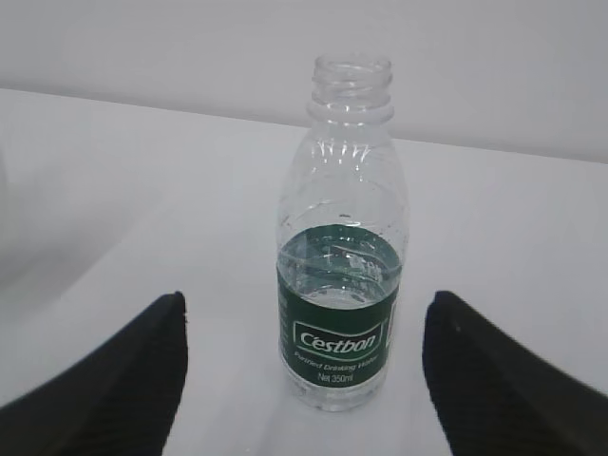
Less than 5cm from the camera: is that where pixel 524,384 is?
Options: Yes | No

No

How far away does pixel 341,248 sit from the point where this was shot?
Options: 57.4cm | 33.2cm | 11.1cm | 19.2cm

19.2cm

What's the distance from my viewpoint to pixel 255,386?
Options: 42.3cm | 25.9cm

25.9cm

